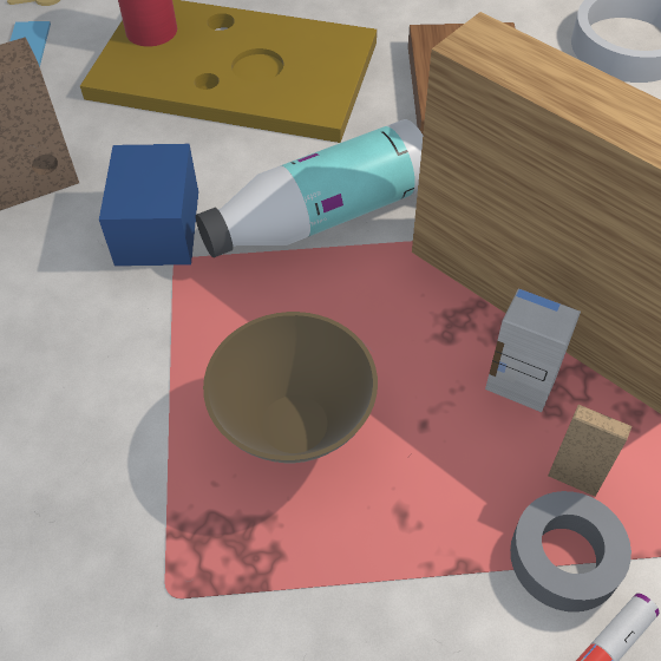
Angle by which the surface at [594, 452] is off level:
90 degrees
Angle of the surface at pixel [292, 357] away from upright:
30 degrees
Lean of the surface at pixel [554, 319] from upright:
90 degrees
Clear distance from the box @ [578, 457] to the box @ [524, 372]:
33 mm
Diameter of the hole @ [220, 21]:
23 mm
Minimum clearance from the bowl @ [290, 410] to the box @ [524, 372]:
69 mm
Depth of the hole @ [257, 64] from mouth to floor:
6 mm
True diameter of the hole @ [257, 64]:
41 mm
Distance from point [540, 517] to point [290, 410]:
153 mm
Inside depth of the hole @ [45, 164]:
7 mm
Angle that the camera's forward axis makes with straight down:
35 degrees
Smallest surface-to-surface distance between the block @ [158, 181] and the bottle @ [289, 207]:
5 mm
